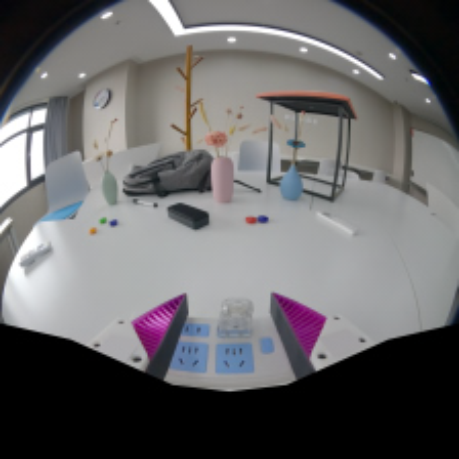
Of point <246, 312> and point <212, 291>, point <212, 291> is lower.
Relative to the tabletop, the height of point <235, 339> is 33 mm.
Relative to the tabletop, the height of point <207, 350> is 34 mm.
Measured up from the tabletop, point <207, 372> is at 34 mm.
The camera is 214 mm above the tabletop.
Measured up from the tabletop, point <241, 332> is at 44 mm.
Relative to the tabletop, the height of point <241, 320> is 69 mm.
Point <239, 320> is 69 mm above the tabletop.
